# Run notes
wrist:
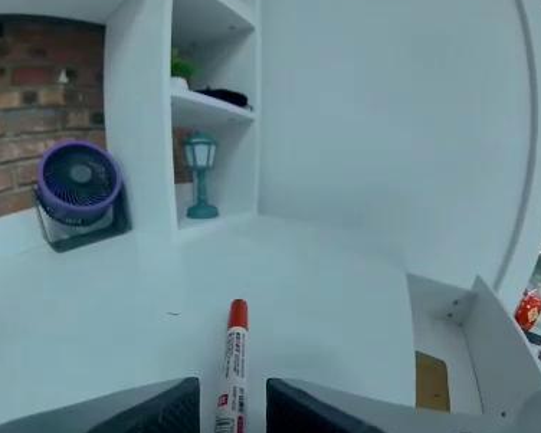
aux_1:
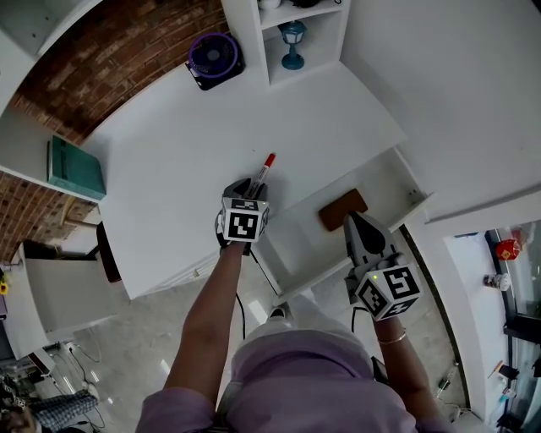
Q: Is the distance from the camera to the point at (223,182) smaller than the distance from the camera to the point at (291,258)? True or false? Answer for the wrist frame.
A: False.
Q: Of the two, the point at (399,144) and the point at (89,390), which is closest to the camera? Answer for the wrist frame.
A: point at (89,390)
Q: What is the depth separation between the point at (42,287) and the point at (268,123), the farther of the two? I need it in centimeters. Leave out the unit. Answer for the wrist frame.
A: 53
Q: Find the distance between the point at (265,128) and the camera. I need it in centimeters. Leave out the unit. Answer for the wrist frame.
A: 70
